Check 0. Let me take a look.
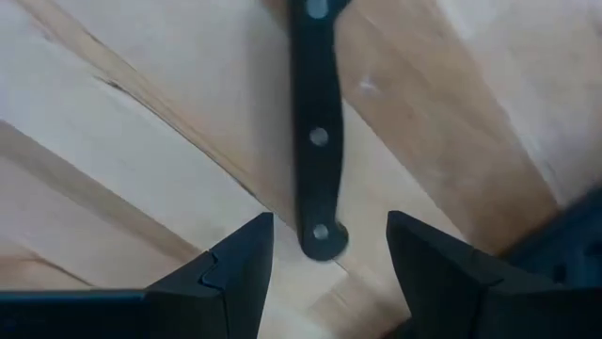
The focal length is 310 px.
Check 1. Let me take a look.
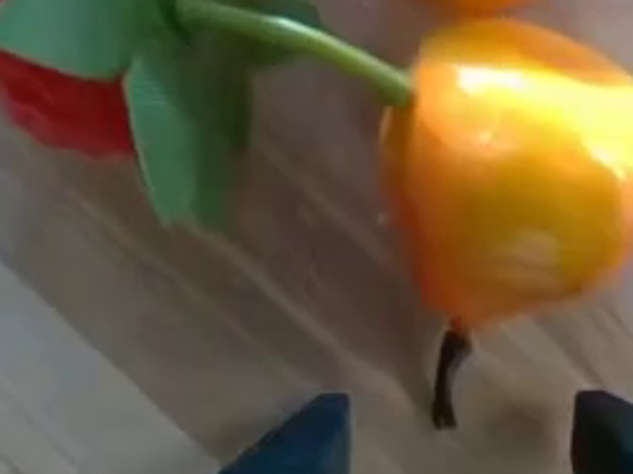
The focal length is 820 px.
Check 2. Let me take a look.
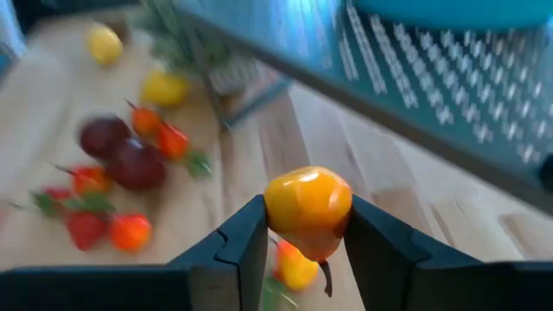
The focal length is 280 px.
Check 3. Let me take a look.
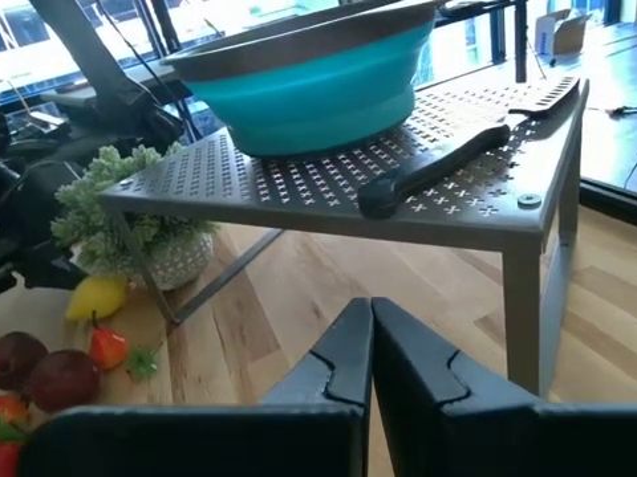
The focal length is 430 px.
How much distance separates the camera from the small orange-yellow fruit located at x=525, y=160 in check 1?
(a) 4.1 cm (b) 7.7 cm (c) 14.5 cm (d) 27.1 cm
(b)
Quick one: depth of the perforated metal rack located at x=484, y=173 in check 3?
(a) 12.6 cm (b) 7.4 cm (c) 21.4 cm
(c)
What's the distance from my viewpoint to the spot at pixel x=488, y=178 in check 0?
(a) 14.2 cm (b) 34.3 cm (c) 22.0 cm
(a)
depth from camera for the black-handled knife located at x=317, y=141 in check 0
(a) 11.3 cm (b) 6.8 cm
(a)
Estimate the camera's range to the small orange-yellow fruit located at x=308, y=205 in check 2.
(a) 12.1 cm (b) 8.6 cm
(b)
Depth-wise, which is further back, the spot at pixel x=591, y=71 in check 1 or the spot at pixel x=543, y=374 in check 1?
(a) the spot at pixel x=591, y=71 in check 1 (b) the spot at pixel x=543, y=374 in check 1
(b)
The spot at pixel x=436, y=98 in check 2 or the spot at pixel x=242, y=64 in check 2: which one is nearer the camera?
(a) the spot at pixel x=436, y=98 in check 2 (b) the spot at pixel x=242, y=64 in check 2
(a)
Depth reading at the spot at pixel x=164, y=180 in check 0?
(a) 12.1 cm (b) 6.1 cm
(a)
